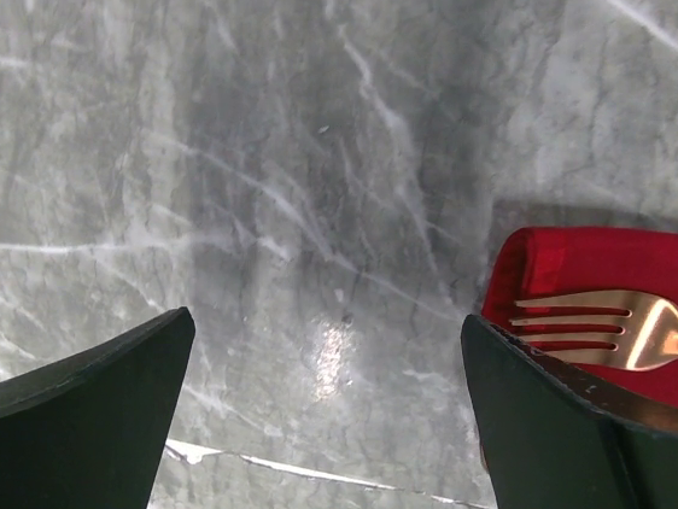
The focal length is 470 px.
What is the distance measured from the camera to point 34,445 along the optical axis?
7.5 centimetres

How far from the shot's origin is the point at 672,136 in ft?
0.46

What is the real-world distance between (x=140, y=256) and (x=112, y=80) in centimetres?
6.0

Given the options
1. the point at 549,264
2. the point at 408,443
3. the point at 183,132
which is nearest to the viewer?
the point at 549,264

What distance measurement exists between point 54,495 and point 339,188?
0.363ft

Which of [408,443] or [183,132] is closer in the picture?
[183,132]

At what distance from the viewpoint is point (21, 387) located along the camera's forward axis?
85mm

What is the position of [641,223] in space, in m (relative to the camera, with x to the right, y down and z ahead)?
(0.095, -0.010, 0.147)

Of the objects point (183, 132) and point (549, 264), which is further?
point (183, 132)

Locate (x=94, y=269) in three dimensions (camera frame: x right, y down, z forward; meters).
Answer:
(-0.091, 0.006, 0.176)

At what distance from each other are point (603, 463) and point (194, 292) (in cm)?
14.1

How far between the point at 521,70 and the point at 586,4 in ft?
0.08

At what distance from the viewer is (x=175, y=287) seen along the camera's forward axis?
0.570 feet

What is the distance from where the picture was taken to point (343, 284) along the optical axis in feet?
0.54

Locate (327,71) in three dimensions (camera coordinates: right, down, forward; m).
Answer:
(-0.004, -0.056, 0.147)

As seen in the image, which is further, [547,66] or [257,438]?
[257,438]

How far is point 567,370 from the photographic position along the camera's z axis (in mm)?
97

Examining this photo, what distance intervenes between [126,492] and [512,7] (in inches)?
6.37

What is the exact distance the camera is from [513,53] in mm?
139

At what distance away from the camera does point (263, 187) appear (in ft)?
0.52

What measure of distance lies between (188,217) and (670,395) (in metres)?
0.17

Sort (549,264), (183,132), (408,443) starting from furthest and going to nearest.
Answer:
(408,443)
(183,132)
(549,264)

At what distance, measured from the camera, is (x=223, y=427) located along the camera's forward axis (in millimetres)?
189
